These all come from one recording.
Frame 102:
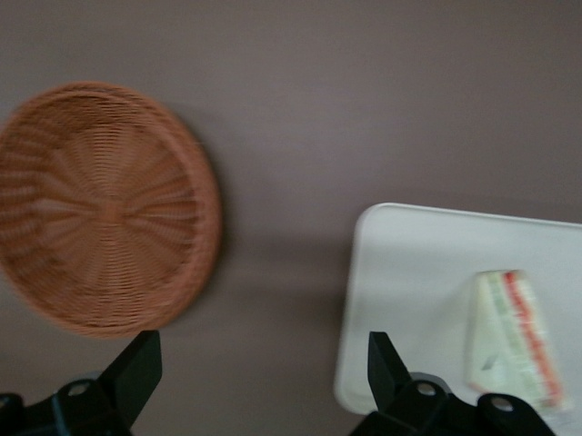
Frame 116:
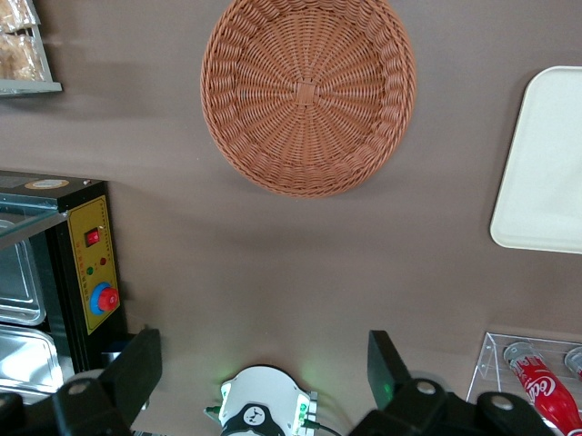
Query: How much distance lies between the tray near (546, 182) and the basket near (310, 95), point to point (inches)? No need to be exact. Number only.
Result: 15
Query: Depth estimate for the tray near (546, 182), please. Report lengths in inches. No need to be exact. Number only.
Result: 21
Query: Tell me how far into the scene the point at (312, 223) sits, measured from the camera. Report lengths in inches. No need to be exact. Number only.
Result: 24
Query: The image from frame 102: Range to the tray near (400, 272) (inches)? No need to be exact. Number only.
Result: 17
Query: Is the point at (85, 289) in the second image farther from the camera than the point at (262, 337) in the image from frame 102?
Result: Yes
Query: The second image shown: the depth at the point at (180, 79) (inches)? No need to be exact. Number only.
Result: 22
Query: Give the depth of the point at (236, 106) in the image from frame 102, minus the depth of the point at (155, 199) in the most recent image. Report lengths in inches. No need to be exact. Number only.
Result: -8
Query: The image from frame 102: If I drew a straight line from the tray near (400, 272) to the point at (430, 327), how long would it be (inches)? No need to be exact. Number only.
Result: 3
